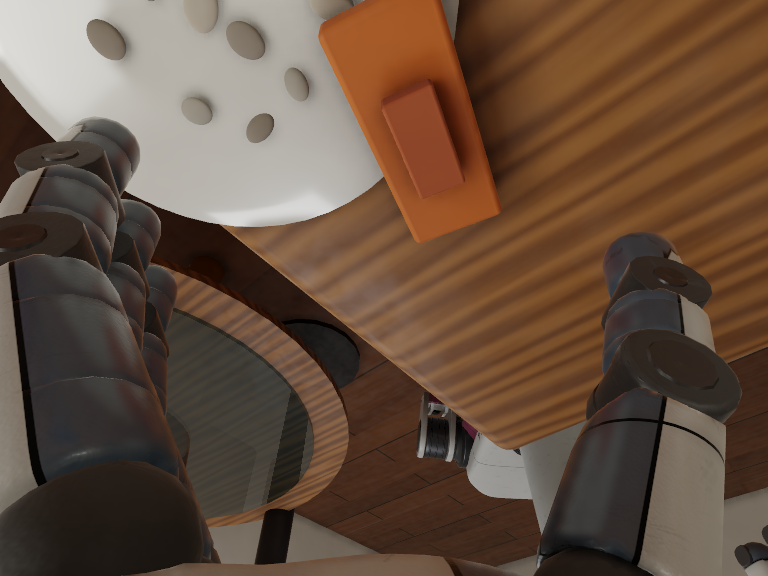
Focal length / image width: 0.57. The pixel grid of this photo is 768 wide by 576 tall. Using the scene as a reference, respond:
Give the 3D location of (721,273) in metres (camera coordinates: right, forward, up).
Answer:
(0.259, 0.344, 0.011)

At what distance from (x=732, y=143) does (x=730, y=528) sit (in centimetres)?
258.3

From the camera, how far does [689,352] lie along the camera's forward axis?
8.9 centimetres

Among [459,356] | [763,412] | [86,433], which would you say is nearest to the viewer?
[86,433]

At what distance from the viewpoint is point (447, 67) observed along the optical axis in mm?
226

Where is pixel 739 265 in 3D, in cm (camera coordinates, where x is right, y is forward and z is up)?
(26.9, 33.9, 1.7)

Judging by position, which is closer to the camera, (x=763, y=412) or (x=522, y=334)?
(x=522, y=334)

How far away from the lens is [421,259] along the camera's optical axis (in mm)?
337

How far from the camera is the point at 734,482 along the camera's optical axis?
206.1 cm

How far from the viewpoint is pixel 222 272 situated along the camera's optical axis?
130.0 cm

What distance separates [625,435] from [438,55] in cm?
20.3

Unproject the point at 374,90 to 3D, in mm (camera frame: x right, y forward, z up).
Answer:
(-5, 231, 102)

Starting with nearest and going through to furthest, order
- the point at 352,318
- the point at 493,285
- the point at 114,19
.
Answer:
the point at 114,19 → the point at 493,285 → the point at 352,318

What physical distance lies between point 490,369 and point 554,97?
24.0cm

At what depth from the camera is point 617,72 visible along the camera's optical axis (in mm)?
255

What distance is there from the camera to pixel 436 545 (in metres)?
2.51

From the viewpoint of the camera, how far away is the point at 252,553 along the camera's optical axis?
1988 millimetres

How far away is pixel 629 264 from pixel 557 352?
0.30 meters

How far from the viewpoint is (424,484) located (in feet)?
6.85

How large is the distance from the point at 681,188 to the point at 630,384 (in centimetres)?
27.5

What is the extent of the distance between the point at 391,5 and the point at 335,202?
0.407 feet

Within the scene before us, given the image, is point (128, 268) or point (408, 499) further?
point (408, 499)

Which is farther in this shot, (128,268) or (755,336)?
(755,336)
